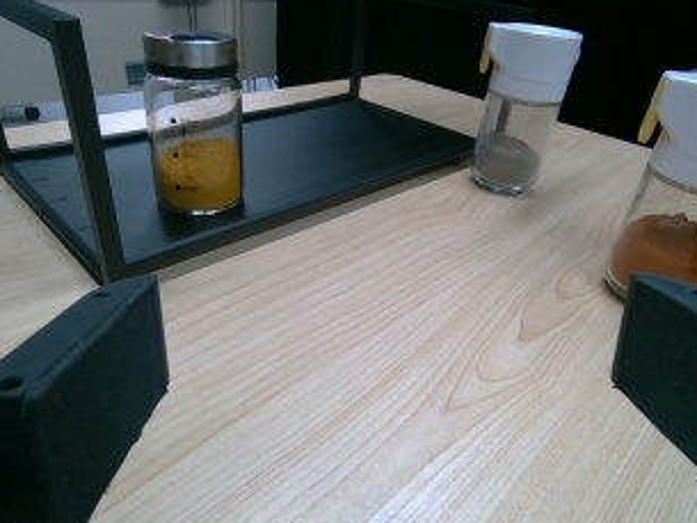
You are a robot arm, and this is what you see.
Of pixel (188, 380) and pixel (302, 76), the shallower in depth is pixel (188, 380).
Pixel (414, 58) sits 1187mm from the camera.
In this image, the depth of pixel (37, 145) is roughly 385mm.
